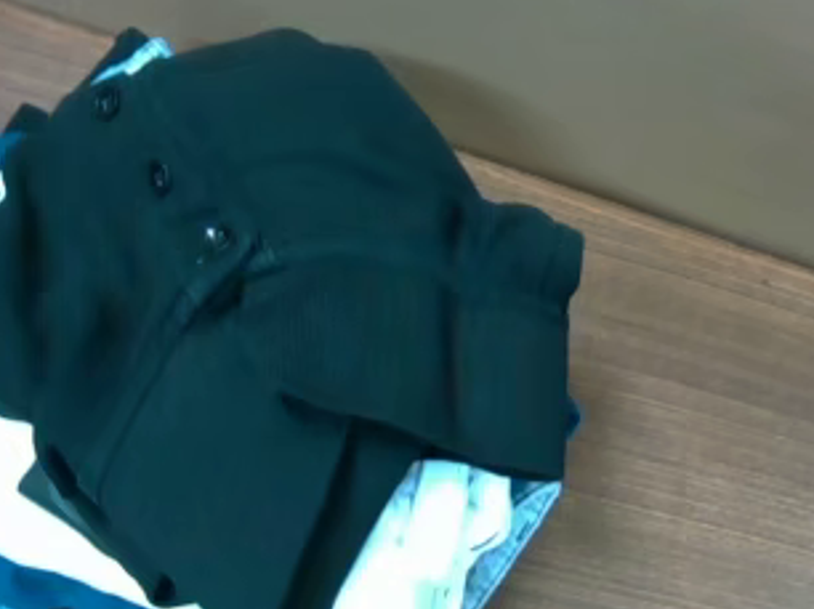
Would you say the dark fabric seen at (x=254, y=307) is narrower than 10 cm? no
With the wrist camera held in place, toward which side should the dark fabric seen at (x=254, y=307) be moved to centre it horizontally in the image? right
